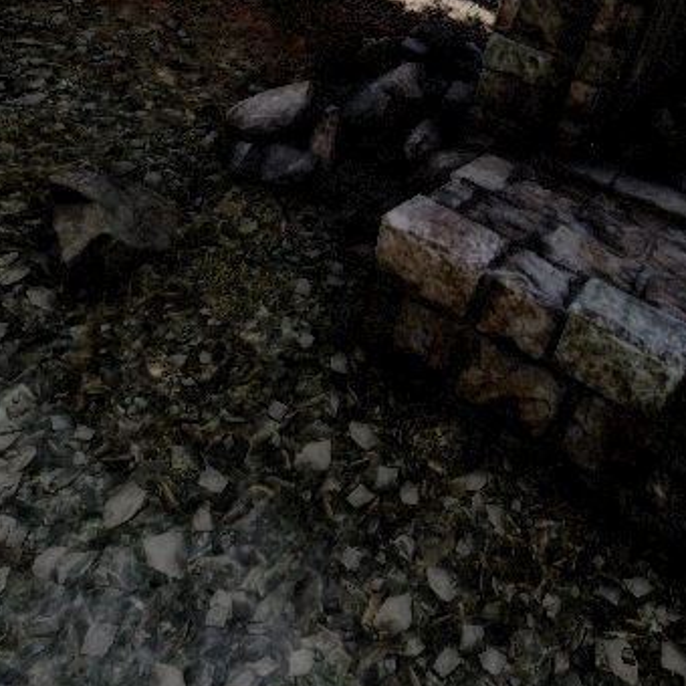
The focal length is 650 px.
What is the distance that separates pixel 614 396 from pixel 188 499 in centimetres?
282

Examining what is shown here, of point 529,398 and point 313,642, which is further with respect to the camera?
point 529,398

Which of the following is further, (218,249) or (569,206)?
(218,249)

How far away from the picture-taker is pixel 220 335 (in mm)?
5323

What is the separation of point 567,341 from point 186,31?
6.37 m

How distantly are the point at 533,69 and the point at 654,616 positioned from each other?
4510mm

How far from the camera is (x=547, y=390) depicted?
4.49 meters

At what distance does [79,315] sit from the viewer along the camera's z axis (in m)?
5.31

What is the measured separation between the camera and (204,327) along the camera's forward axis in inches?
211

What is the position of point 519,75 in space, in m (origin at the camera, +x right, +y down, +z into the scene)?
(1.69, -2.56, 5.68)

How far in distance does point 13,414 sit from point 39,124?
10.7ft

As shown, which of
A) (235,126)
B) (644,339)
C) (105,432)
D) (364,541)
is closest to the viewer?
(644,339)

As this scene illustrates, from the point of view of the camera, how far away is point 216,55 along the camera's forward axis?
765 cm

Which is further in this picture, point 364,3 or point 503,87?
point 364,3

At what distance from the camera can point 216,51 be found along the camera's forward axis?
7.70 metres

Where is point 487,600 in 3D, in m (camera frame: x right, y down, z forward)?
(0.94, 1.57, 4.33)

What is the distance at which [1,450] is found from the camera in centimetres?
464

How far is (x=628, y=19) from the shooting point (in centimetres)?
498

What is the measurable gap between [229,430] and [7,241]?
254 centimetres

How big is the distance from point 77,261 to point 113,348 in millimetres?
753

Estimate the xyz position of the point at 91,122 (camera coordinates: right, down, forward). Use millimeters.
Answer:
(-2496, -2274, 6672)

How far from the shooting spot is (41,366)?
5030 mm

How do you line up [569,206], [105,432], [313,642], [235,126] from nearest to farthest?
1. [313,642]
2. [105,432]
3. [569,206]
4. [235,126]
